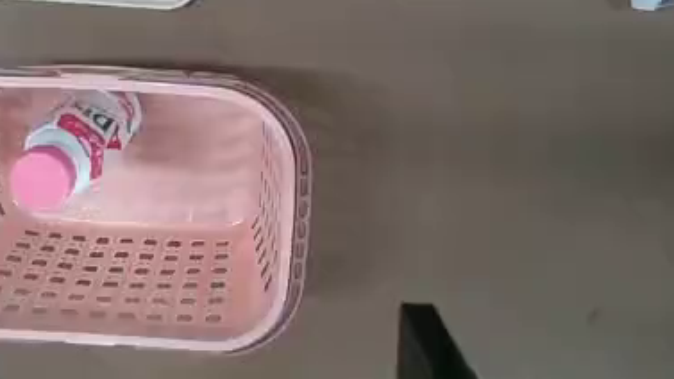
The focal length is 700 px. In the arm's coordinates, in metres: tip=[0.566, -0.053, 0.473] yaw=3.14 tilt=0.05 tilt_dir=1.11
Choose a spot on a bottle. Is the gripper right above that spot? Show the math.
Bottle: pixel (95, 124)
Going straight down, the gripper lands at: (240, 84)
Error right in the picture ~ -0.107 m
Error up in the picture ~ -0.033 m
Picture right, in the arm's axes = (cos(yaw), sin(yaw)) = (cos(3.14), sin(3.14)) = (-1.000, 0.002)
Picture up, in the arm's axes = (-sin(yaw), cos(yaw)) = (-0.002, -1.000)
Move = error right * picture right + error up * picture up = -0.107 * (-1.000, 0.002) + (-0.033) * (-0.002, -1.000) = (0.107, 0.033) m
Goal = tip + move = (0.566, -0.053) + (0.107, 0.033) = (0.673, -0.020) m
Length of the move = sqrt(0.107**2 + 0.033**2) = 0.112 m
Lined up (within 0.02 m)? 0.112 >= 0.02, so no
